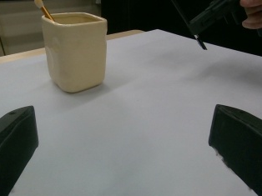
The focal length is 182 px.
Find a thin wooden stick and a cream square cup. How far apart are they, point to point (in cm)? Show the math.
Thin wooden stick: pixel (43, 9), depth ≈ 27.0 cm
Cream square cup: pixel (75, 52), depth ≈ 25.7 cm
Offset in the image plane ≈ 8.5 cm
Depth offset = 27.0 − 25.7 = 1.3 cm
Total distance = √(offset in the image plane² + depth offset²) = √(8.5² + 1.3²) = 8.6 cm
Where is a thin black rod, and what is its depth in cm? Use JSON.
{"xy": [183, 15], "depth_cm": 33.1}
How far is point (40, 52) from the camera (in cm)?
49.9
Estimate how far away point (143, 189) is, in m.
0.173
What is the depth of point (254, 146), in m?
0.069
